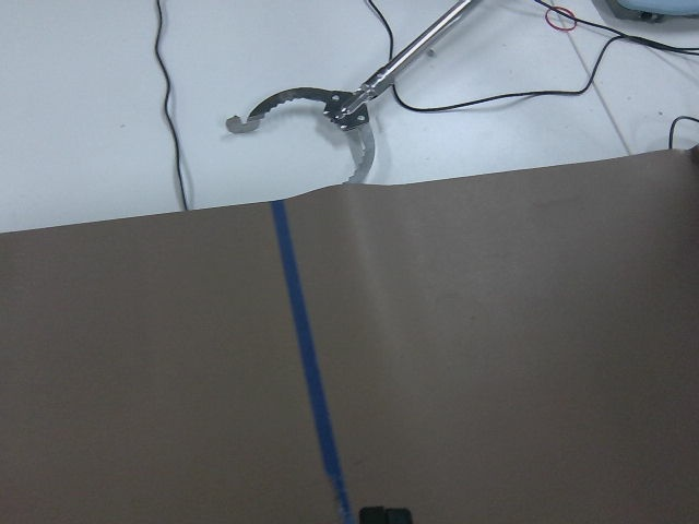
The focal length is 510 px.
Give me the range from the camera to the spot at (x=184, y=26). I need it in cm.
=> 58.2
Give me the range from the camera to the spot at (x=189, y=241). I need it in cm.
=> 36.2
Give me the range from the camera to the spot at (x=34, y=296). I need it in cm.
=> 33.6
Give me the range from the camera to the spot at (x=274, y=419). I need it in cm.
=> 32.0
